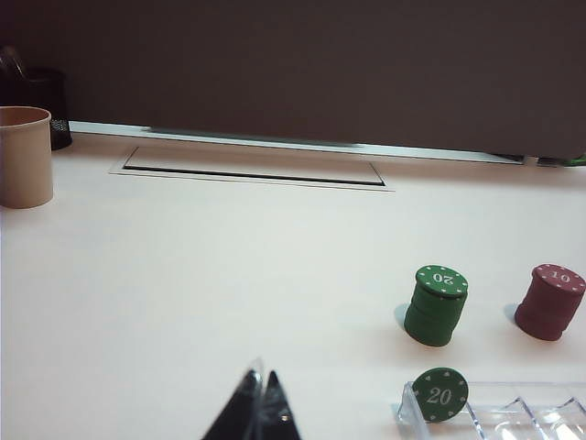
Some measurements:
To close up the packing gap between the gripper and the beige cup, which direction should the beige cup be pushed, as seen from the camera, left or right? right
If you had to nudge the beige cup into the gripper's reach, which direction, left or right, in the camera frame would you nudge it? right
